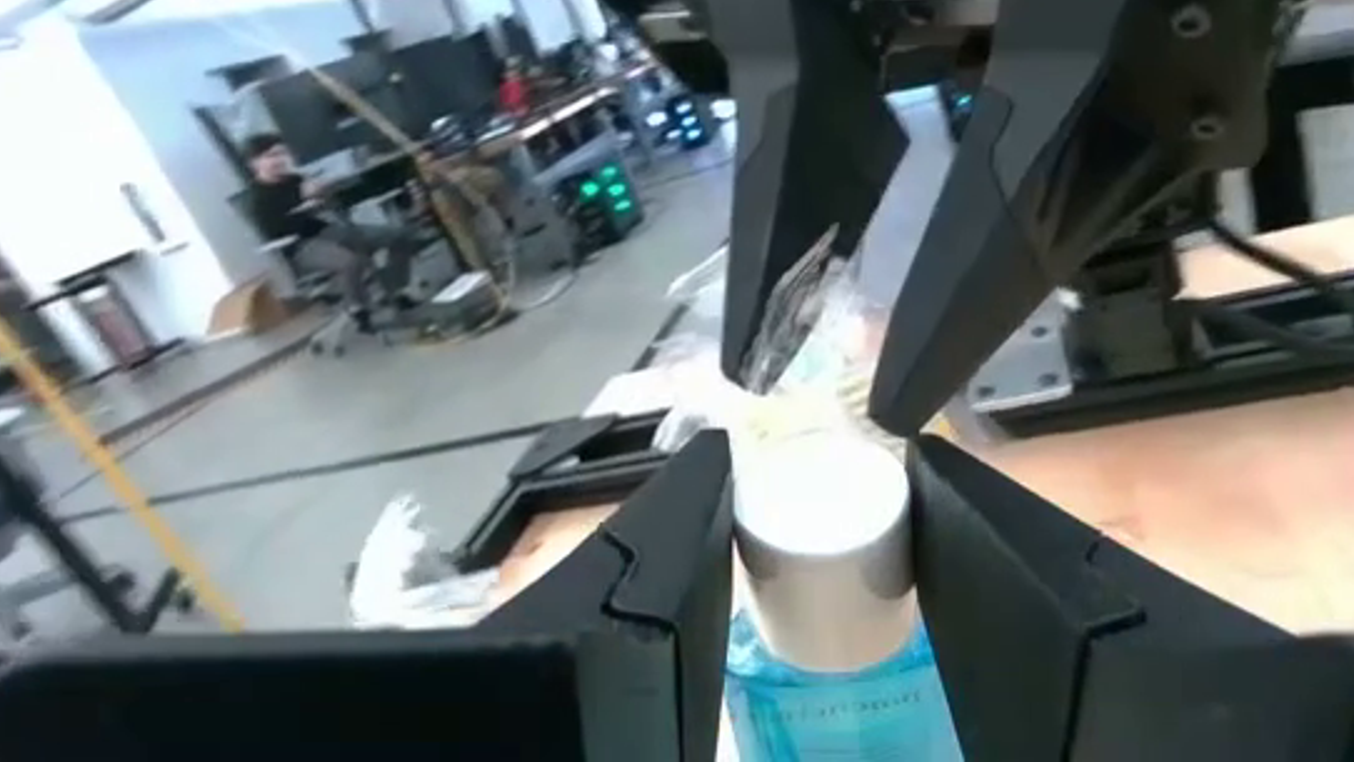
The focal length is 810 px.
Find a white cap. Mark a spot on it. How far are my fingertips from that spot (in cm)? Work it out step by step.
Where the fingertips would meet: at (820, 461), depth ≈ 11.0 cm
White cap: at (820, 495), depth ≈ 9.7 cm
Forward = object depth − fingertip depth = 9.7 − 11.0 = -1.3 cm
Right of the fingertips ≈ -0.1 cm
Down from the fingertips ≈ 0.2 cm
Total distance = √(forward² + right² + down²) = √((-1.3)² + (-0.1)² + 0.2²) = 1.3 cm
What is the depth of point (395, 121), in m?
4.202
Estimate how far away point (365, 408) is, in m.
3.659
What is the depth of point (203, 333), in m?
5.519
